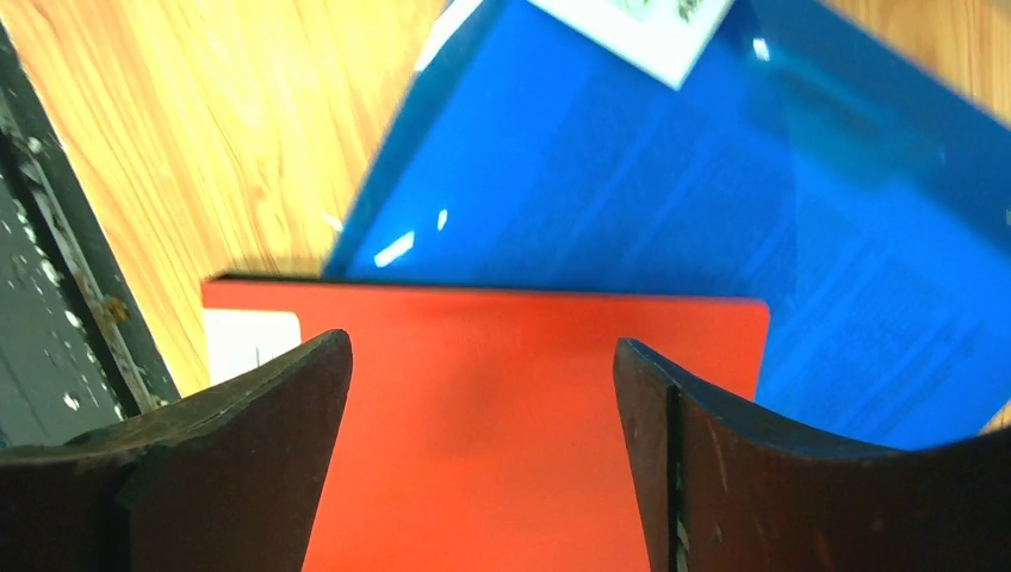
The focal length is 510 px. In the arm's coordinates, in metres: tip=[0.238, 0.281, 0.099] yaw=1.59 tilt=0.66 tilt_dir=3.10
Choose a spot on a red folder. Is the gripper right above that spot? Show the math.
Red folder: pixel (478, 479)
Going straight down, the gripper lands at: (480, 295)
Gap right in the image: about -0.003 m
Gap up in the image: about -0.087 m
Image right, in the arm's axes = (cos(yaw), sin(yaw)) = (cos(1.59), sin(1.59)) = (-0.019, 1.000)
Image up, in the arm's axes = (-sin(yaw), cos(yaw)) = (-1.000, -0.019)
Move = gap right * image right + gap up * image up = -0.003 * (-0.019, 1.000) + (-0.087) * (-1.000, -0.019) = (0.087, -0.001) m
Target = tip + move = (0.238, 0.281) + (0.087, -0.001) = (0.325, 0.280) m
Distance to move = sqrt(0.087^2 + (-0.001)^2) = 0.087 m
Lined up (within 0.02 m)? 0.087 >= 0.02, so no
